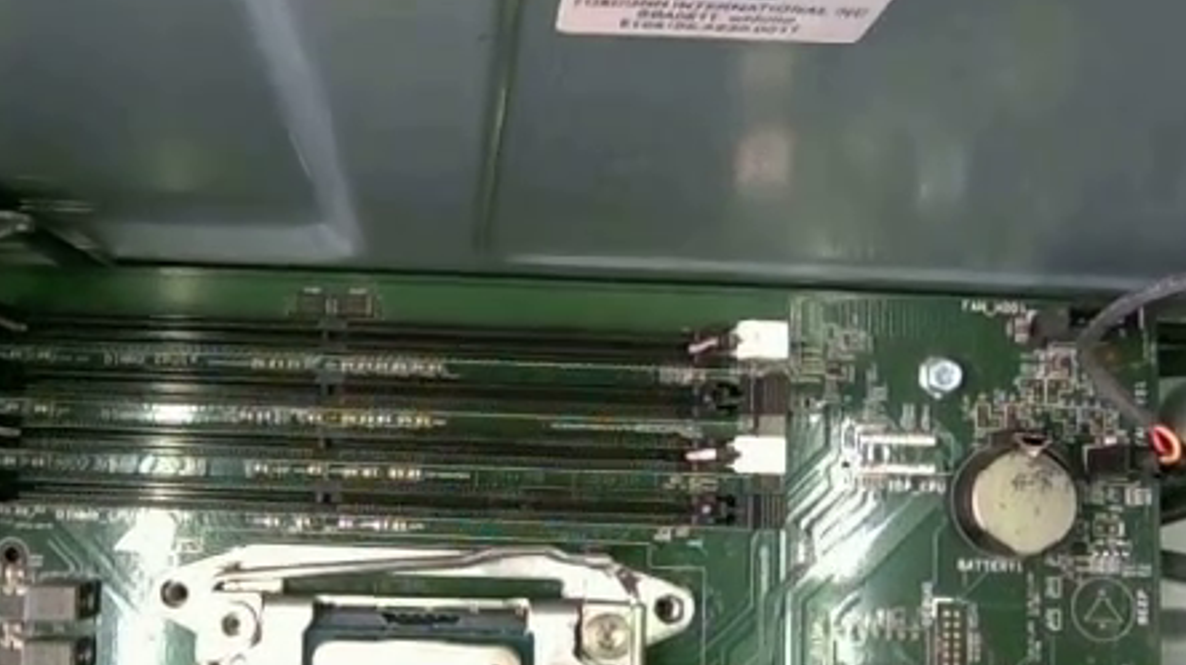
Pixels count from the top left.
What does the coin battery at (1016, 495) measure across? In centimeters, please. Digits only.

2.4

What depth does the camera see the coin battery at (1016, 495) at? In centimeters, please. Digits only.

19.8

